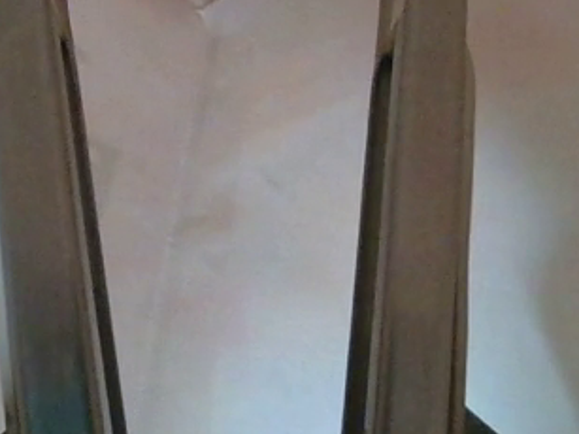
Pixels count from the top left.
The distance from the camera to the surface at (72, 353) comes out to 7 cm.
The depth gap between the surface at (434, 370) and the farther surface at (346, 212) is 14 cm.
Of the surface at (532, 417) and the surface at (314, 372), the shallower in depth is the surface at (532, 417).
Measured from the camera, the surface at (415, 27) is 9 cm away.
From the viewpoint of this photo, the surface at (10, 229) is 8 cm away.
